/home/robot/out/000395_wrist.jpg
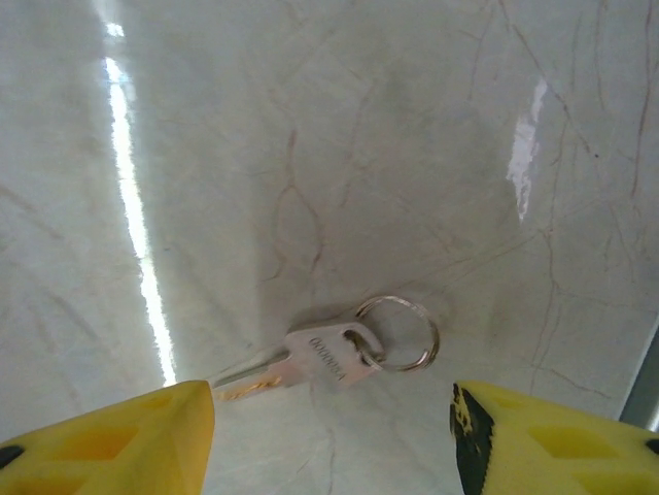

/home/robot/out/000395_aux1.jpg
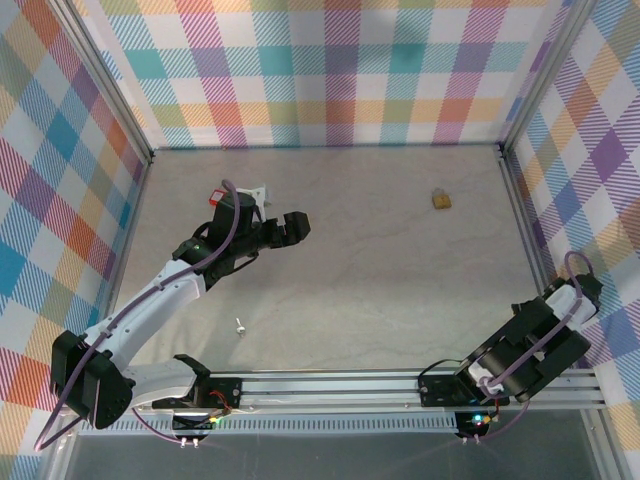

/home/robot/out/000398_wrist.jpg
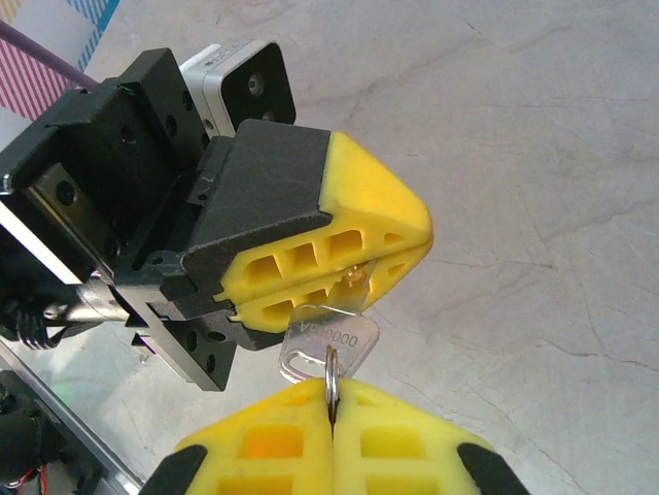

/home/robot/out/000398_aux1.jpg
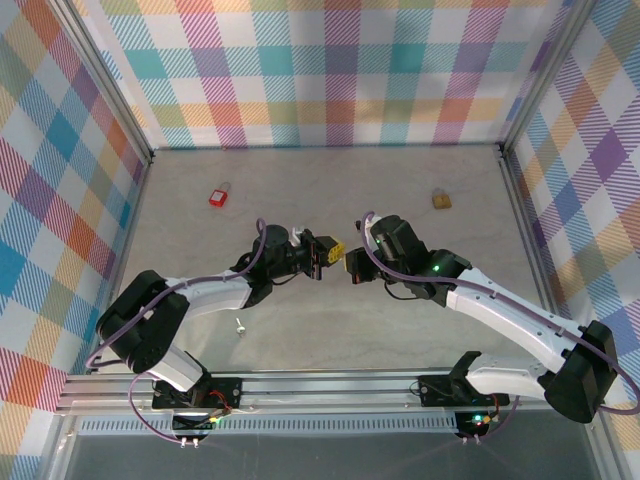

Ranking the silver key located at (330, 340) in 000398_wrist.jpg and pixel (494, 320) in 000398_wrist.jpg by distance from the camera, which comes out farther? pixel (494, 320) in 000398_wrist.jpg
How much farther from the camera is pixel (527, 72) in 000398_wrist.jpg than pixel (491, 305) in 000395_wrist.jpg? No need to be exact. 0.19 m
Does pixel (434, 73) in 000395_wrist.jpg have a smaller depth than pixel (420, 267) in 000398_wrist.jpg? yes
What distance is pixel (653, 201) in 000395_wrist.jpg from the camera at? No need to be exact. 0.08 m
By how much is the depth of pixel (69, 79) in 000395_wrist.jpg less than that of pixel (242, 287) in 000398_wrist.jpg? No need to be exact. 0.02 m
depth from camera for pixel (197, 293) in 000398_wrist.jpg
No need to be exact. 0.10 m
